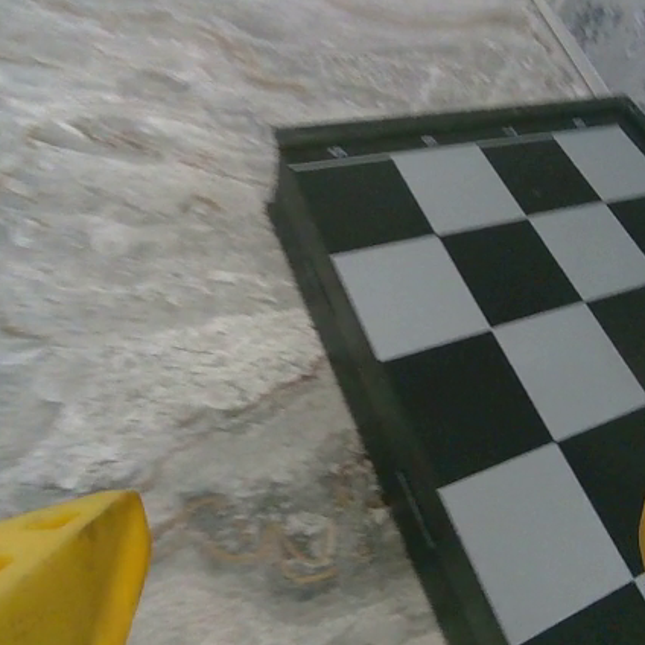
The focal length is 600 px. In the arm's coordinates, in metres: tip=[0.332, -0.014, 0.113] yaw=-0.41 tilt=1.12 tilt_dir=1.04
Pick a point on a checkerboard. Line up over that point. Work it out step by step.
Checkerboard: at (556, 338)
Where the gripper would land: (322, 622)
Offset right in the image ≈ 0.067 m
Offset up in the image ≈ 0.077 m
Image right, in the arm's axes = (cos(yaw), sin(yaw)) = (cos(-0.41), sin(-0.41)) = (0.917, -0.399)
Image up, in the arm's axes = (-sin(yaw), cos(yaw)) = (0.399, 0.917)
Move = offset right × image right + offset up × image up = 0.067 × (0.917, -0.399) + 0.077 × (0.399, 0.917) = (0.092, 0.044) m
New position = tip + move = (0.332, -0.014) + (0.092, 0.044) = (0.424, 0.030) m
Distance to move = √(0.092² + 0.044²) = 0.102 m
Lined up before the move (within 0.02 m)? 0.102 ≥ 0.02, so no
